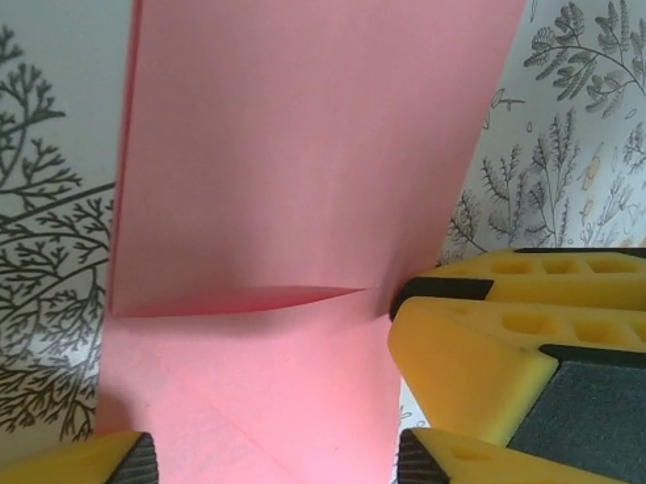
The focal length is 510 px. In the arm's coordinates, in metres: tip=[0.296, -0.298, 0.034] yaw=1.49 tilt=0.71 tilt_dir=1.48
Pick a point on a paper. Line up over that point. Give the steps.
Paper: at (315, 146)
Going straight down, the gripper lands at: (215, 399)
Error right in the picture ≈ 0.026 m
Error up in the picture ≈ 0.049 m
Picture right, in the arm's axes = (cos(yaw), sin(yaw)) = (cos(1.49), sin(1.49)) = (0.081, 0.997)
Picture up, in the arm's axes = (-sin(yaw), cos(yaw)) = (-0.997, 0.081)
Move = error right × picture right + error up × picture up = 0.026 × (0.081, 0.997) + 0.049 × (-0.997, 0.081) = (-0.047, 0.030) m
New position = tip + move = (0.296, -0.298) + (-0.047, 0.030) = (0.249, -0.268) m
Distance to move = √((-0.047)² + 0.030²) = 0.056 m
Lined up to begin with (within 0.02 m)? 0.056 ≥ 0.02, so no
